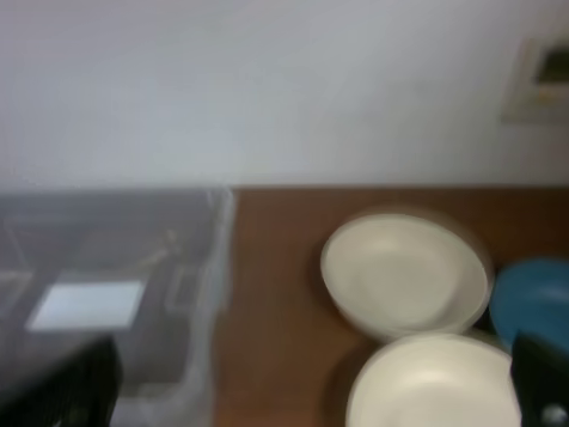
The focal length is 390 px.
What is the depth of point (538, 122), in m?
0.63
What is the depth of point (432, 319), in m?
0.48
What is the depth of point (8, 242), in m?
0.51
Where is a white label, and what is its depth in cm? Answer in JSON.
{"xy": [79, 305], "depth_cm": 48.9}
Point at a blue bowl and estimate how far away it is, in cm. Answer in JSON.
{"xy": [561, 300], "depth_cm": 48.1}
